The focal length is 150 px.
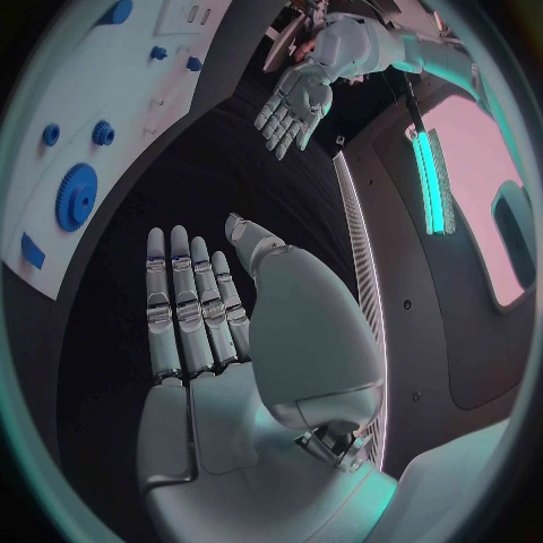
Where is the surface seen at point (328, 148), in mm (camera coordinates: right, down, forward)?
(1241, -1981, 2564)

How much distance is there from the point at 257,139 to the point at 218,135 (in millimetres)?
422

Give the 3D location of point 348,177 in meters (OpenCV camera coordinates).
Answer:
(1.334, -1.230, 2.103)

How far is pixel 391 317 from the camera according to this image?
1.066 meters

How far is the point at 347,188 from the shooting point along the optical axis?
2050 mm

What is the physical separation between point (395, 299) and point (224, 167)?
5.273ft

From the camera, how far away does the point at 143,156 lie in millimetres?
214

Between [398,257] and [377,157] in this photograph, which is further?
[377,157]

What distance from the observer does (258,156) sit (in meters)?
1.095

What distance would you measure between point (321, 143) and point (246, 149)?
2.357 metres

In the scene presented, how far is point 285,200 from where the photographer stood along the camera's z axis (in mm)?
1164

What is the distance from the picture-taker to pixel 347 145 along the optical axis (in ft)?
7.554

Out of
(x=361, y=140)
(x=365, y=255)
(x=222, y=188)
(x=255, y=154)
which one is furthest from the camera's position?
(x=361, y=140)

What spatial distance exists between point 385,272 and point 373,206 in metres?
0.732

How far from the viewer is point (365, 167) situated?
5.861 feet

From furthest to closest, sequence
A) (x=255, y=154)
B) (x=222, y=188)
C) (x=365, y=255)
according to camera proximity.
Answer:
1. (x=365, y=255)
2. (x=255, y=154)
3. (x=222, y=188)

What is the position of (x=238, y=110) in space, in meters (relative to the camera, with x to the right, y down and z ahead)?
(-0.269, -1.195, 1.102)

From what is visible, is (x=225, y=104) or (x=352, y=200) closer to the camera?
(x=225, y=104)

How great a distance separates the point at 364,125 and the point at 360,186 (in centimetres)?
113.8

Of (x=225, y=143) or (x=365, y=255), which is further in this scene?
(x=365, y=255)

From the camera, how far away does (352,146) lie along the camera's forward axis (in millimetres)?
2173

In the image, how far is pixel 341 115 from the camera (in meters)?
2.001

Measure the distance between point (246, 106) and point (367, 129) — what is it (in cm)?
213.2
